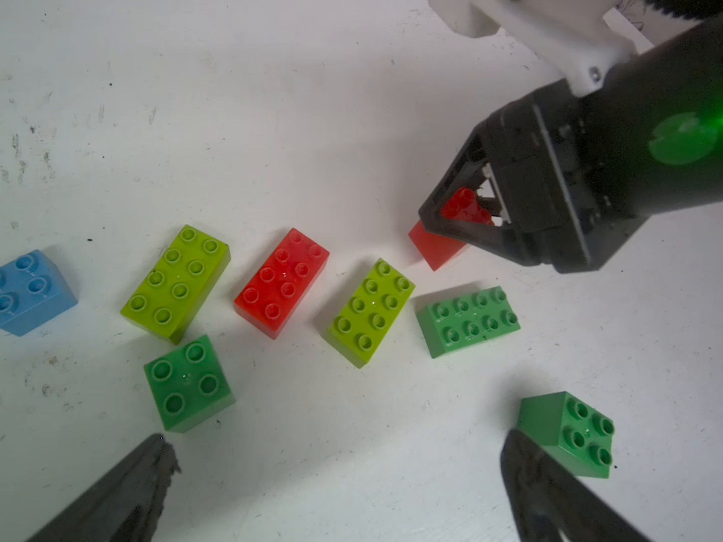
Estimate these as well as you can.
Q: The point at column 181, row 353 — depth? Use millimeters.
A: 161 mm
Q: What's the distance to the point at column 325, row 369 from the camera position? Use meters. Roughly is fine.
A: 0.22 m
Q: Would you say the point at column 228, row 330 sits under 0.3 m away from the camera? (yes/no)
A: yes
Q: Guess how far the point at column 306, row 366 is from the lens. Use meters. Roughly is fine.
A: 0.21 m
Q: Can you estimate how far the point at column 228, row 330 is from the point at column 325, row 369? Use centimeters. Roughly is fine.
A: 7 cm
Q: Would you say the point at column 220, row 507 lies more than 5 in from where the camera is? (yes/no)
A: yes
